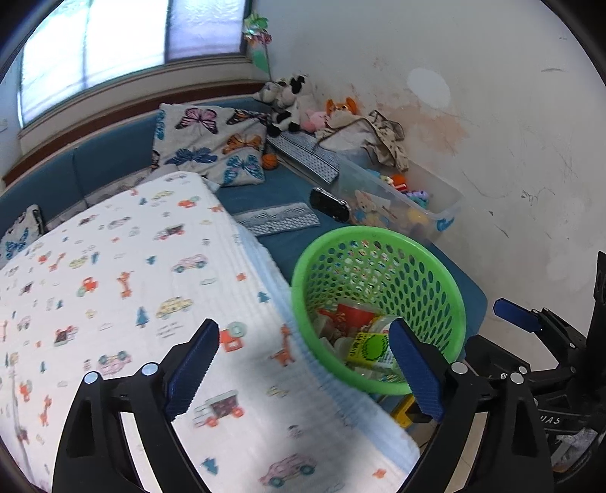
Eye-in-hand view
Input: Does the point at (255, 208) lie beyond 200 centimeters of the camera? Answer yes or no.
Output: no
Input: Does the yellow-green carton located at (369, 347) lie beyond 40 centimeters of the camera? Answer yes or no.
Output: no
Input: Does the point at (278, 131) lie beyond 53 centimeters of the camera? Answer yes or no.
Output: yes
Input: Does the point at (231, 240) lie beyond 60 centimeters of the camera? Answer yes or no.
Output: no
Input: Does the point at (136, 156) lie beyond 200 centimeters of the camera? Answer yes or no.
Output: no
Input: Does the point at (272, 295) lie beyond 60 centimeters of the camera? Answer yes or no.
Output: no
